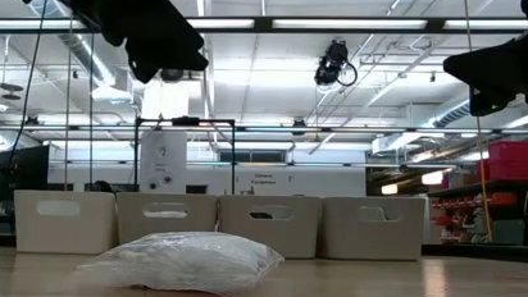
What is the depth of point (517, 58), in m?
0.369
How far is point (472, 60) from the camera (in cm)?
37.5
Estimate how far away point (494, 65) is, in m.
0.370
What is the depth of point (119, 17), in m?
0.352
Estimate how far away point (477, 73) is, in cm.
37.4
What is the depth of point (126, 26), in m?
0.362
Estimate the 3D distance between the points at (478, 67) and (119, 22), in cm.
32.0
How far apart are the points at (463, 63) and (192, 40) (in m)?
0.245
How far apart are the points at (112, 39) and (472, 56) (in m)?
0.336
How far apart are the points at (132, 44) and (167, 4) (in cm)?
7.7
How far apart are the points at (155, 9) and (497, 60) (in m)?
0.305
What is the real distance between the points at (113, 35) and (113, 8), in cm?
6.9
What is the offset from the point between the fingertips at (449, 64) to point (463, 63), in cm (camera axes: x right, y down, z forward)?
0.8, 0.1, -0.9
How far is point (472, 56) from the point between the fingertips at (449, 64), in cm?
1.8
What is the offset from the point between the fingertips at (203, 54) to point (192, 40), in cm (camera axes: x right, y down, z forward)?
-0.9, -0.6, -2.0
